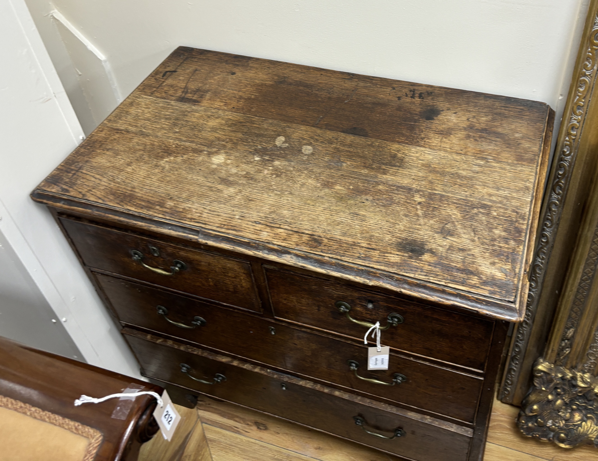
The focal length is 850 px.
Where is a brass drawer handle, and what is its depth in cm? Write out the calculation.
Location: (390, 317)
Edge pixels: (334, 305), (402, 322)
Span in pixels = √((402 − 334)² + (322 − 305)²) = 70 px
True span ≈ 12.5 cm
Depth = focal length × true span / span in pixels = 850 × 12.5 / 70 = 151.8 cm
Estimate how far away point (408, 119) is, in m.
1.671
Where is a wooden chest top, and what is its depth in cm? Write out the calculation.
Location: (326, 173)
Edge pixels: (86, 140), (538, 205)
Span in pixels = √((538 − 86)² + (205 − 140)²) = 457 px
True span ≈ 85.0 cm
Depth = focal length × true span / span in pixels = 850 × 85.0 / 457 = 158.1 cm
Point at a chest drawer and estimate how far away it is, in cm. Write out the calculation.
Location: (293, 349)
Edge pixels: (98, 283), (475, 403)
Span in pixels = √((475 − 98)² + (403 − 283)²) = 396 px
True span ≈ 79.7 cm
Depth = focal length × true span / span in pixels = 850 × 79.7 / 396 = 171.1 cm
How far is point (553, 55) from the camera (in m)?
1.623
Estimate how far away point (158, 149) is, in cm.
165.7
